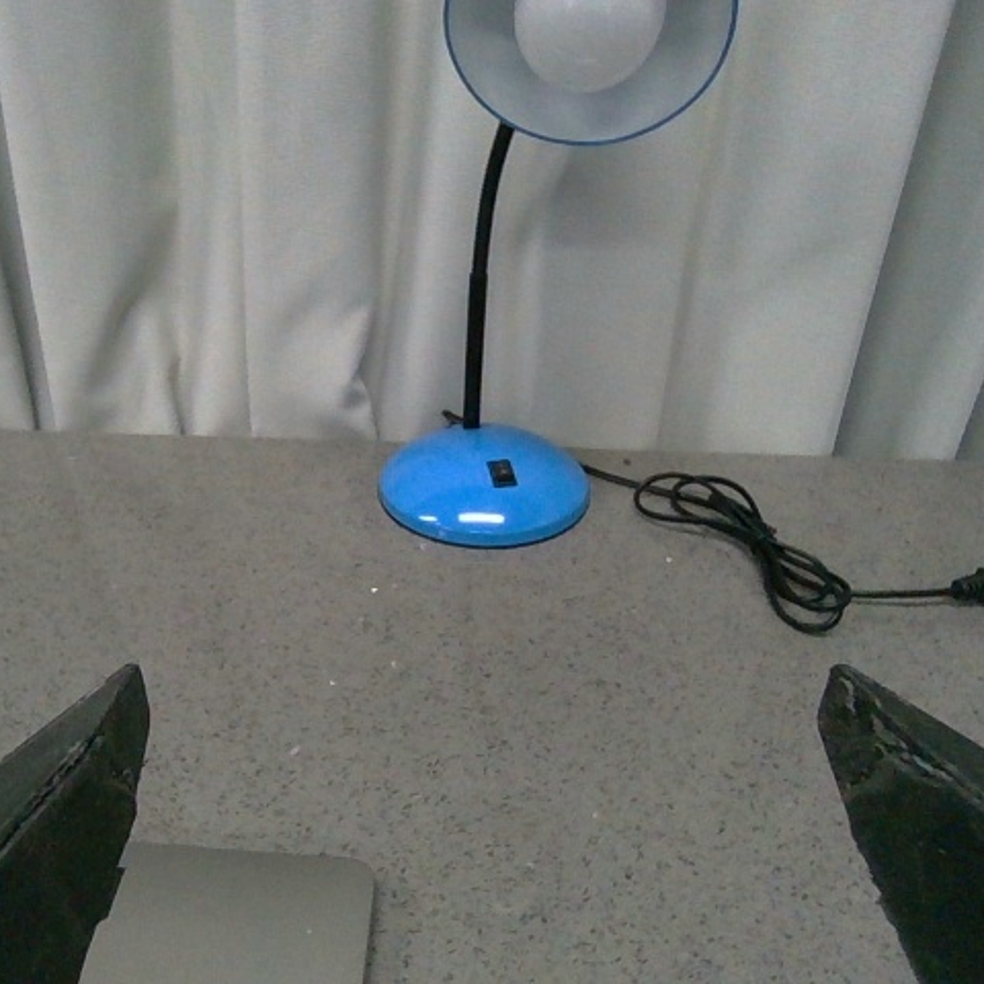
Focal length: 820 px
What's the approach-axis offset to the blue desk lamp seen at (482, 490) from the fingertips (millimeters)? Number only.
389
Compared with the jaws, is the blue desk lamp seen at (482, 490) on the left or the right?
right
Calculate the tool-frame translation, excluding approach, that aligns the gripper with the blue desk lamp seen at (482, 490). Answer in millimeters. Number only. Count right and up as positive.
[44, -191]
